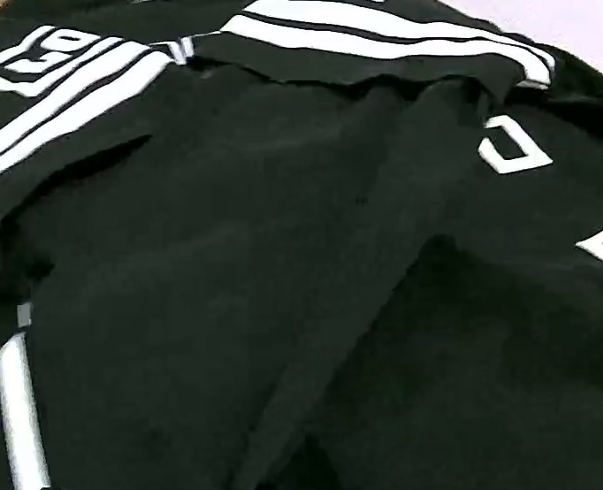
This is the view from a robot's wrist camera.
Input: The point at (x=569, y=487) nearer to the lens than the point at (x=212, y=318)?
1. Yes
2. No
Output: 1
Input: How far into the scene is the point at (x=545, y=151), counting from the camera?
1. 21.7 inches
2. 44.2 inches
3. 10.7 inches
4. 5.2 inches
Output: 3
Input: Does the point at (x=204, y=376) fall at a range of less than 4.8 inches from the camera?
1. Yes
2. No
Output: 2
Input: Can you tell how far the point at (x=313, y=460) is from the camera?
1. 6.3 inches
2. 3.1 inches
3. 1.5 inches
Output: 1
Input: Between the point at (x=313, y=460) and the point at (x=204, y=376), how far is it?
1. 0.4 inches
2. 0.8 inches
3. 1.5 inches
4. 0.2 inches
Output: 3
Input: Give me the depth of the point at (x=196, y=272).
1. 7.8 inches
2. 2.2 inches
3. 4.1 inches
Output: 1
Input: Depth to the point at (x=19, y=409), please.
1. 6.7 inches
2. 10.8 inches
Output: 1
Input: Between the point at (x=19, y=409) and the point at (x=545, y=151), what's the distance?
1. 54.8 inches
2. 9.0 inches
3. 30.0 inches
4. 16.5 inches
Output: 2
